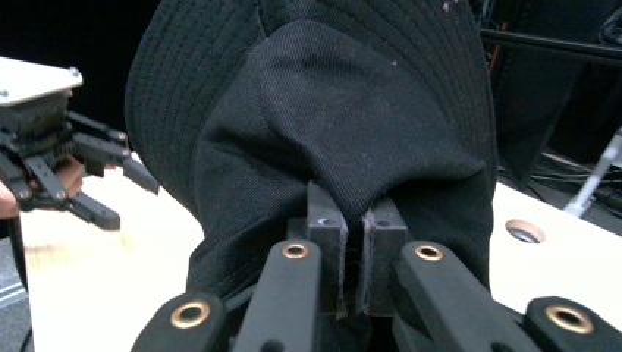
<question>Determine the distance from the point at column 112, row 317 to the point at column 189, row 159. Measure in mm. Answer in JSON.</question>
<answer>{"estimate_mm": 284}</answer>
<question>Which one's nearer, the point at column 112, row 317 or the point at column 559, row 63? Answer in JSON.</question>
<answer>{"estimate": "point at column 112, row 317"}</answer>
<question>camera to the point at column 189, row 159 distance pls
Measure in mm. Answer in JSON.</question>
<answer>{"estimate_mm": 130}</answer>
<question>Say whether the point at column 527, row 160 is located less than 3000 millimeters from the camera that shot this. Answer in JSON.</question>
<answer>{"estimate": true}</answer>
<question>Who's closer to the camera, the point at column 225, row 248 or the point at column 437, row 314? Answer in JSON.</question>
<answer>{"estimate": "point at column 437, row 314"}</answer>
